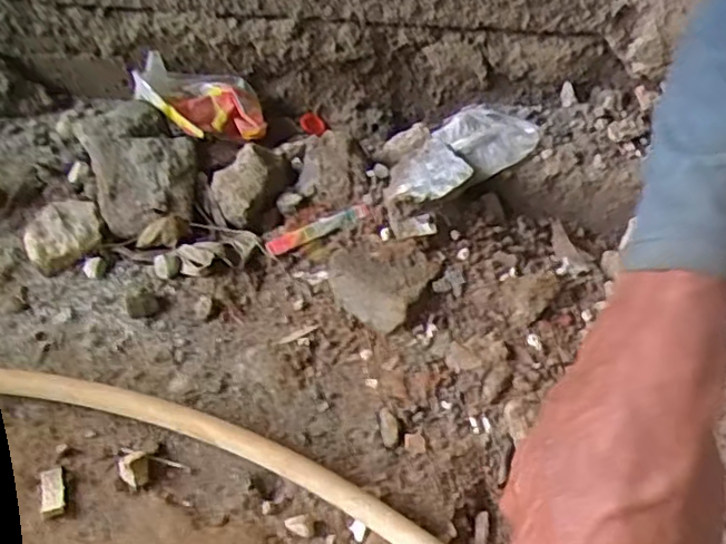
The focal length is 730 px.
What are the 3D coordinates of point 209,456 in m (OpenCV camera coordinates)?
(-0.113, 0.136, 0.539)

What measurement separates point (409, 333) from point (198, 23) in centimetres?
40.2

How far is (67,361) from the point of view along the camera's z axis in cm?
59.6

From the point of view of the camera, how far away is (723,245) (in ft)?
0.92

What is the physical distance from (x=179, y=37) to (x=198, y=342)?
0.35 metres

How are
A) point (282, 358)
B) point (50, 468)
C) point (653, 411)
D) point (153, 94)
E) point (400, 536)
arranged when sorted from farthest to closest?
point (153, 94) → point (282, 358) → point (50, 468) → point (400, 536) → point (653, 411)

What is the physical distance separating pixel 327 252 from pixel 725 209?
40.1 centimetres

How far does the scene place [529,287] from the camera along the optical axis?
606 millimetres

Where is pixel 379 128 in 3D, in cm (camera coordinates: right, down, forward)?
(1.7, -15.3, 77.8)

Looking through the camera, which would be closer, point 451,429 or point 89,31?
point 451,429

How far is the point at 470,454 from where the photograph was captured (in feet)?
1.75

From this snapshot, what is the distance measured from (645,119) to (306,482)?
0.48 m

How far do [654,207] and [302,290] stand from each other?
372mm

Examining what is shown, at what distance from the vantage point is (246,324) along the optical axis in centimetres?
61.3

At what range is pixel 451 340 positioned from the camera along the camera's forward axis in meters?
0.58

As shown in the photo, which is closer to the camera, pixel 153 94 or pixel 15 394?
pixel 15 394

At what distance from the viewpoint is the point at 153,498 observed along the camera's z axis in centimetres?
51.6

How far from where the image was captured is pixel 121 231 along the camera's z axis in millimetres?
667

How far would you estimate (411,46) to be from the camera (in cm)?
73.9

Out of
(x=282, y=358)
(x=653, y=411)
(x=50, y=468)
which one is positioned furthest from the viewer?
(x=282, y=358)

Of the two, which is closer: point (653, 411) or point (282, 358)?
point (653, 411)

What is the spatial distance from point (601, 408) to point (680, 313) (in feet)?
0.15

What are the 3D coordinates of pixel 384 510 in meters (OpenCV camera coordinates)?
(0.015, 0.159, 0.487)
